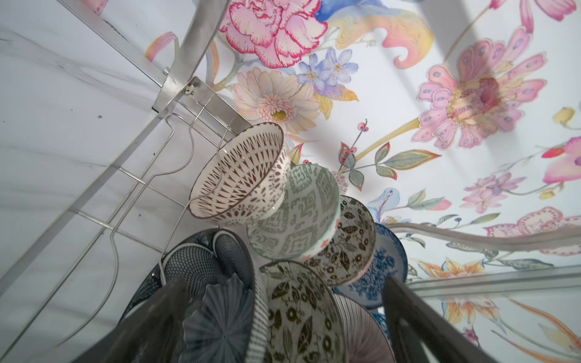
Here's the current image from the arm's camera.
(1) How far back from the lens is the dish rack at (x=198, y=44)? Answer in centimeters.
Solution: 18.7 cm
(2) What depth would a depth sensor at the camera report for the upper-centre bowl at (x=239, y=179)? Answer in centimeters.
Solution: 24.9 cm
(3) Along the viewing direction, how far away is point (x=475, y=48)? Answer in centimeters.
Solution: 23.8 cm
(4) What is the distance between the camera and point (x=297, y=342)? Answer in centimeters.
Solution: 18.3 cm
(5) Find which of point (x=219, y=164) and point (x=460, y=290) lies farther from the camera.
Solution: point (x=460, y=290)
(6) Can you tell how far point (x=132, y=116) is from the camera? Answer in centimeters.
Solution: 23.3 cm
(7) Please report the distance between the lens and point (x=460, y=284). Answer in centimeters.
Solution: 54.2 cm
